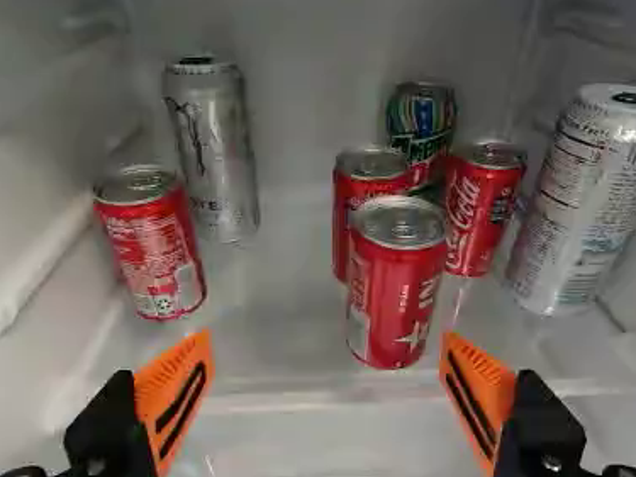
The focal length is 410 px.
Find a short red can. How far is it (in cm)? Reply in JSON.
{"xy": [485, 175], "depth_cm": 29.5}
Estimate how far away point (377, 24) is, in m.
0.370
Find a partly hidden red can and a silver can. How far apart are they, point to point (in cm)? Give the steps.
Partly hidden red can: at (143, 207), depth ≈ 25.0 cm
Silver can: at (202, 89), depth ≈ 29.7 cm
Difference across the image ≈ 9.6 cm
Depth difference = 29.7 - 25.0 = 4.7 cm
Distance = √(difference across the image² + depth difference²) = √(9.6² + 4.7²) = 10.7 cm
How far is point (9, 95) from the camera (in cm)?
21.7
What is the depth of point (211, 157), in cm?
32.8
